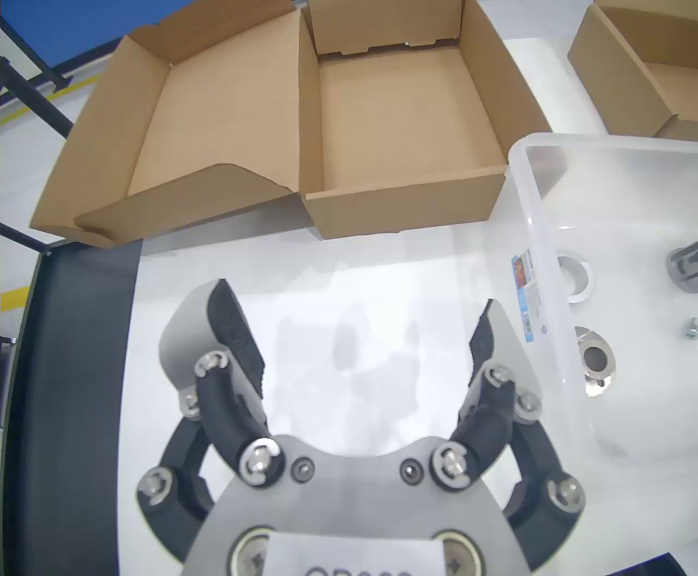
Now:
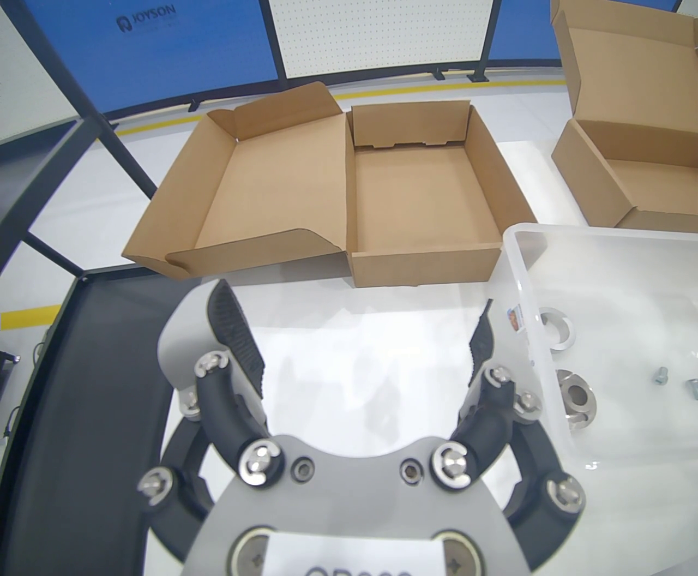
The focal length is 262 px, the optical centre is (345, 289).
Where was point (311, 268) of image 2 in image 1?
[269, 219]
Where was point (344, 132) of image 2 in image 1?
[298, 36]
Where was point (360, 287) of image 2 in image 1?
[329, 238]
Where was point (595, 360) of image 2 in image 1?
[618, 311]
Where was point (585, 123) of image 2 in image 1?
[609, 10]
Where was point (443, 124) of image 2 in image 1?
[431, 16]
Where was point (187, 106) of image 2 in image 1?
hidden
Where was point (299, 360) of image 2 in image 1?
[259, 333]
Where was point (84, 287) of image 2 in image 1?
[50, 263]
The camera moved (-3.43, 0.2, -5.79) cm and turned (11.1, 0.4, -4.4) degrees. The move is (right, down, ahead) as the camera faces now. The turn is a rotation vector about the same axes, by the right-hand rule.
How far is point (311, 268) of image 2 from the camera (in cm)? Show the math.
Match in image 1: (269, 219)
Lens distortion: small
With the camera's turn undone = (269, 219) rotated by (-11.1, -0.4, 4.4) degrees = (273, 266)
Shift in x = 273 - 311 = -38 px
Pixels from centre = 273 - 345 = -72 px
Depth = (focal length * move right - pixels from centre * move ahead) / shift = (262 * (-3.43) - (-72) * (-5.79)) / (-38) = (-898.66 - 416.88) / (-38) = -1315.54 / (-38) = 34.6 cm
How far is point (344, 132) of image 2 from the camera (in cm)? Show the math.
Match in image 1: (298, 36)
Lens distortion: too large to triangulate
Depth: about 39.8 cm
